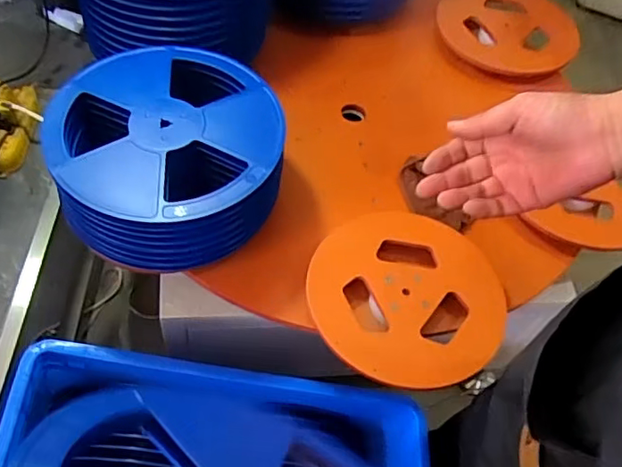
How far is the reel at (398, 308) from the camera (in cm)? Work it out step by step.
Edge pixels: (306, 299), (506, 299)
Real size: about 28.1 cm
Apparent size = 506 - 306 = 200 px
Focal length: about 560 px
Depth = focal length * real size / apparent size = 560 * 28.1 / 200 = 78.7 cm
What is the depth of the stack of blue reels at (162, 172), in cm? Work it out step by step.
Edge pixels: (39, 140), (286, 140)
Real size: about 35.3 cm
Apparent size = 286 - 39 = 247 px
Depth = focal length * real size / apparent size = 560 * 35.3 / 247 = 80.0 cm
